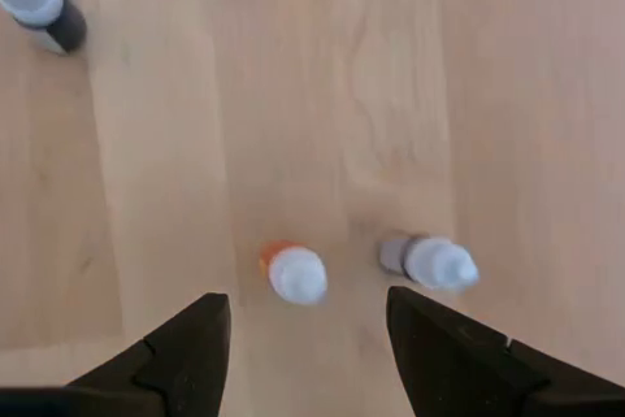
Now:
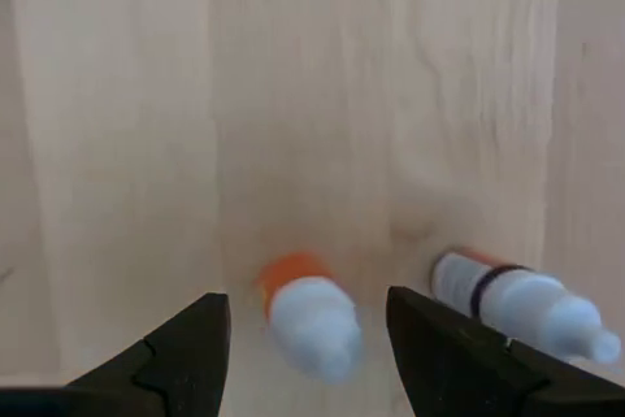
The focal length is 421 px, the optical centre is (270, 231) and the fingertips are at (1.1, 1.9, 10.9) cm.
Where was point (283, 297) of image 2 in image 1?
[276, 260]
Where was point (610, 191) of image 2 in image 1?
[496, 186]
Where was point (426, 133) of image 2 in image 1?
[366, 157]
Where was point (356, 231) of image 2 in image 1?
[324, 223]
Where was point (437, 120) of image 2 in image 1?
[372, 148]
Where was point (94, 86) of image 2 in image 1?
[145, 138]
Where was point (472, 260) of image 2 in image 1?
[402, 235]
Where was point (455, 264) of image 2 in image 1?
[392, 240]
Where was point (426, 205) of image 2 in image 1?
[370, 203]
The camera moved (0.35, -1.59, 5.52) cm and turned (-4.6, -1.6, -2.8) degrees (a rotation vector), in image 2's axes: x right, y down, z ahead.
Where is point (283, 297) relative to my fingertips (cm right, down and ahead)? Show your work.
Same point in image 1: (276, 260)
Lens distortion: small
Without the rotation = (276, 260) rotated by (4.6, 1.6, 2.8) degrees = (287, 227)
Disparity in y = 227 − 297 = -70 px
Pixels from centre = 227 − 231 = -4 px
Depth = (focal length × move down − pixels from centre × move ahead) ÷ disparity = (421 × (-1.59) − (-4) × 5.52) ÷ (-70) = (-669.39 − (-22.08)) ÷ (-70) = -647.31 ÷ (-70) = 9.2 cm
Right of the camera = (x − centre x) × depth ÷ focal length = (283 − 270) × 9.2 ÷ 421 = 0.3 cm
Down from the camera = (y − centre y) × depth ÷ focal length = (297 − 231) × 9.2 ÷ 421 = 1.4 cm
Offset = (right, down, depth) − fingertips = (0.3, 1.4, 9.2) − (1.1, 1.9, 10.9) = (-0.8, -0.5, -1.7) cm
Between the fingers? yes
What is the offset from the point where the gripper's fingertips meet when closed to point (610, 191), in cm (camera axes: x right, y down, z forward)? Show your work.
Same point in image 1: (496, 186)
Lens distortion: small
Without the rotation = (496, 186) rotated by (4.6, 1.6, 2.8) degrees = (517, 162)
Disparity in x = 517 − 610 = -93 px
Pixels from centre = 517 − 270 = 247 px
Depth = (focal length × move right − pixels from centre × move ahead) ÷ disparity = (421 × 0.35 − 247 × 5.52) ÷ (-93) = (147.35 − 1363.44) ÷ (-93) = -1216.09 ÷ (-93) = 13.1 cm
Right of the camera = (x − centre x) × depth ÷ focal length = (610 − 270) × 13.1 ÷ 421 = 10.6 cm
Down from the camera = (y − centre y) × depth ÷ focal length = (191 − 231) × 13.1 ÷ 421 = -1.2 cm
Offset = (right, down, depth) − fingertips = (10.6, -1.2, 13.1) − (1.1, 1.9, 10.9) = (9.5, -3.1, 2.2) cm
Between the fingers? no
